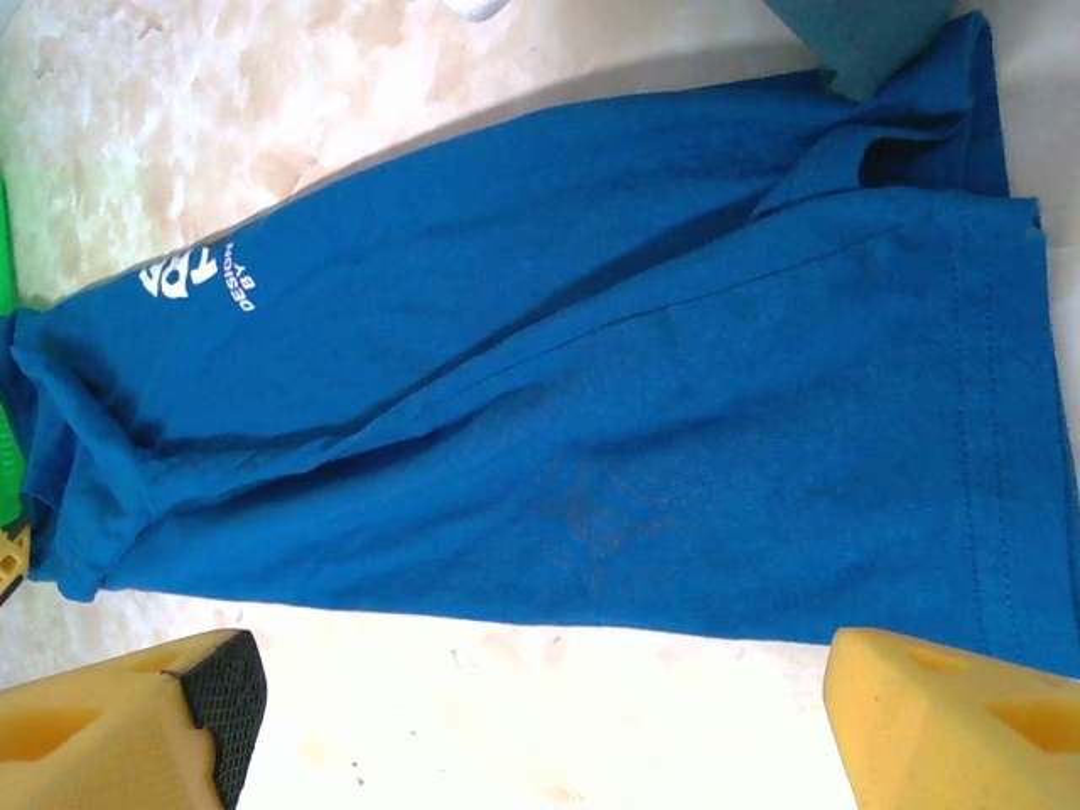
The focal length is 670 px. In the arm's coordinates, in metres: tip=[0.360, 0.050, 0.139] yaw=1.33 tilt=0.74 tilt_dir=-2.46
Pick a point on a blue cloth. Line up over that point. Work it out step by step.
Blue cloth: pixel (692, 361)
Where the gripper would land: (782, 525)
Offset right in the image ≈ -0.024 m
Offset up in the image ≈ 0.047 m
Image right, in the arm's axes = (cos(yaw), sin(yaw)) = (cos(1.33), sin(1.33)) = (0.238, 0.971)
Image up, in the arm's axes = (-sin(yaw), cos(yaw)) = (-0.971, 0.238)
Move = offset right · image right + offset up · image up = -0.024 · (0.238, 0.971) + 0.047 · (-0.971, 0.238) = (-0.051, -0.012) m
Goal = tip + move = (0.360, 0.050) + (-0.051, -0.012) = (0.309, 0.038) m
Distance to move = √((-0.051)² + (-0.012)²) = 0.052 m
Lined up before moving (within 0.02 m)? 0.052 ≥ 0.02, so no
